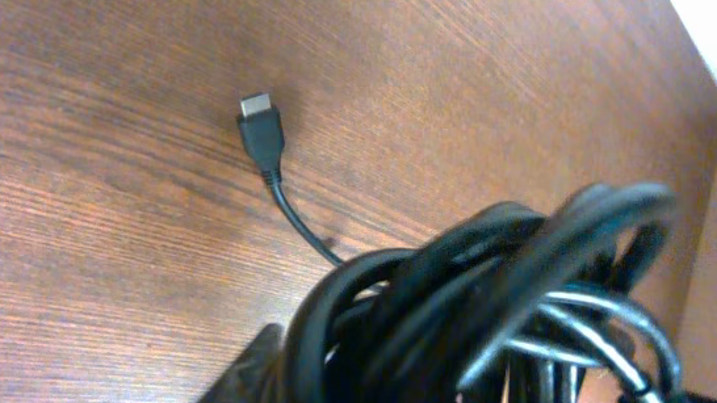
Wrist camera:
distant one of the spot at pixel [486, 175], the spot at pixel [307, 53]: spot at pixel [486, 175]
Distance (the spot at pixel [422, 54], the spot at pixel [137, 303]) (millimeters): 238
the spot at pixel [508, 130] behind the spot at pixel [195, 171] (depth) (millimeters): 159
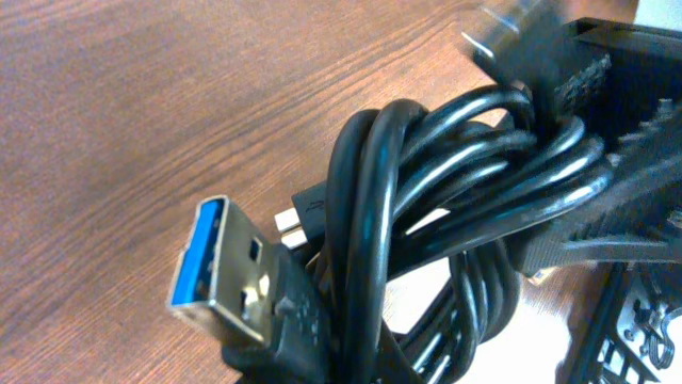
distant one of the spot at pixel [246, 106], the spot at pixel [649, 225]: spot at pixel [246, 106]
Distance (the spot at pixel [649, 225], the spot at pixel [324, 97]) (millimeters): 248
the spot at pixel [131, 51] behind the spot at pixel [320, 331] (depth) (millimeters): 189
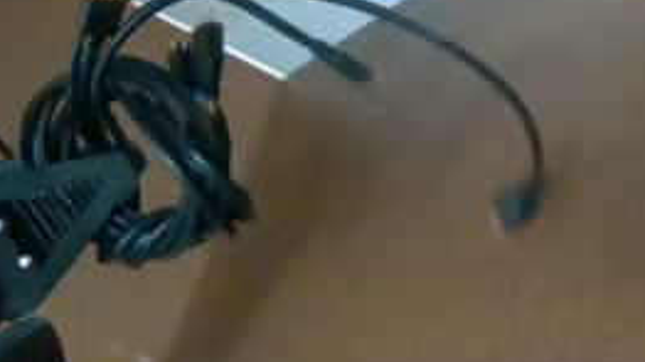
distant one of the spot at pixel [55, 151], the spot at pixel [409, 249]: spot at pixel [409, 249]
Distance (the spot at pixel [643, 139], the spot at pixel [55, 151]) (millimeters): 296
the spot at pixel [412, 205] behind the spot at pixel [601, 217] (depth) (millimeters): 214
